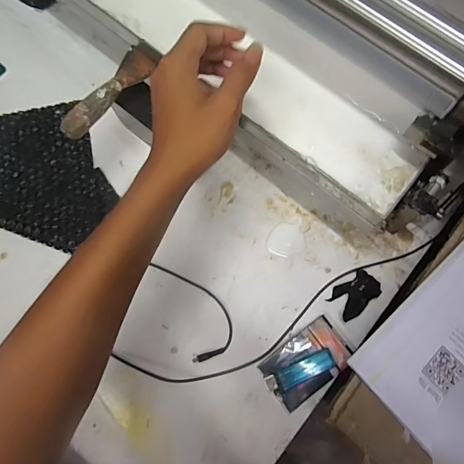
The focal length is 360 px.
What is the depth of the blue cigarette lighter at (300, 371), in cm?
40.7
